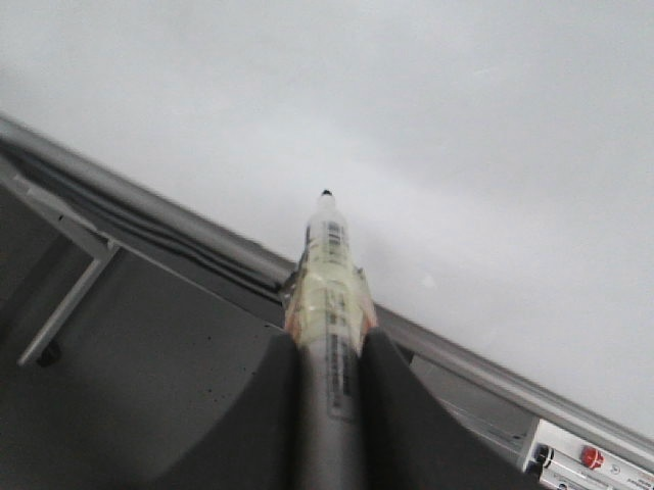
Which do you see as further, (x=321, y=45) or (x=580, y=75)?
(x=321, y=45)

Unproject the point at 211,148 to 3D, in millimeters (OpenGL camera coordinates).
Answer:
(-74, 53, -309)

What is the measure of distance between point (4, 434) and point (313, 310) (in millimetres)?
1305

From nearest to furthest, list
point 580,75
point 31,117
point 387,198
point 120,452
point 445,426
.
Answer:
1. point 445,426
2. point 580,75
3. point 387,198
4. point 31,117
5. point 120,452

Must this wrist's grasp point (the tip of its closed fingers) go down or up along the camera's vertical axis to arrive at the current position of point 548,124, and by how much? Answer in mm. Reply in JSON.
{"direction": "up", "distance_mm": 79}

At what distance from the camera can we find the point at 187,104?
30.1 cm

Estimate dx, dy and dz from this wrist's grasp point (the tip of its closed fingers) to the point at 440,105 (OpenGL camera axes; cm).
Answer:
(5.0, 9.1, -11.4)

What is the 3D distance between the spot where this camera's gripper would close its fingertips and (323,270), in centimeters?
2.7

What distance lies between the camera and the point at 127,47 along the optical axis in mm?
301

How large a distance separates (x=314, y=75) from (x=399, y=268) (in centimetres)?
11.7

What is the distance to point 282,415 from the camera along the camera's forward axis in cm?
8.0

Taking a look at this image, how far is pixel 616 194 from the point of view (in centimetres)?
21.5

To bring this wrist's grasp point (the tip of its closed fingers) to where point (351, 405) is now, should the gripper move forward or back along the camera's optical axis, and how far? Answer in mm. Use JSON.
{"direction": "back", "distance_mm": 25}

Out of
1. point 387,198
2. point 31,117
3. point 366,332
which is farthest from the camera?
point 31,117

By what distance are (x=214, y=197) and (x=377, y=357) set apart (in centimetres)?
25.1

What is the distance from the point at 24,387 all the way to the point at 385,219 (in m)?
1.205

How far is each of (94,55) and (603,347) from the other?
33.7 cm

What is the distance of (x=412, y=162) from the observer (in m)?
0.251

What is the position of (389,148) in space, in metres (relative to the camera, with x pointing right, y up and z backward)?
(0.030, 0.043, -0.253)

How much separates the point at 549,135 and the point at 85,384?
120.1 cm

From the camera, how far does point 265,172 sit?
298mm

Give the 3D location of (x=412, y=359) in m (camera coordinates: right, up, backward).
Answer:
(0.050, -0.078, -0.311)

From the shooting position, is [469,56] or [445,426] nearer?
[445,426]

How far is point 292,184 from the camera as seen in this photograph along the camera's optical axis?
0.294 m

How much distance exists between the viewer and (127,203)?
36.6 cm

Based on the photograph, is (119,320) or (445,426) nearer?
(445,426)

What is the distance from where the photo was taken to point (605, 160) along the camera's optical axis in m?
0.210
